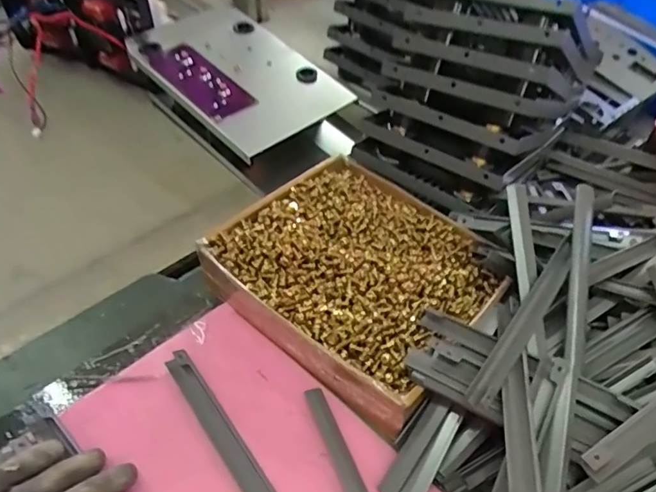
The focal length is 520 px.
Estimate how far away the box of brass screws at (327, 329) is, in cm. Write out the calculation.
Edges: (198, 243), (407, 419)
Actual size ~ 22.8 cm
Apparent size = sqrt((407 - 198)**2 + (419 - 243)**2) = 273 px
Distance = focal length * actual size / apparent size = 520 * 22.8 / 273 = 43.4 cm
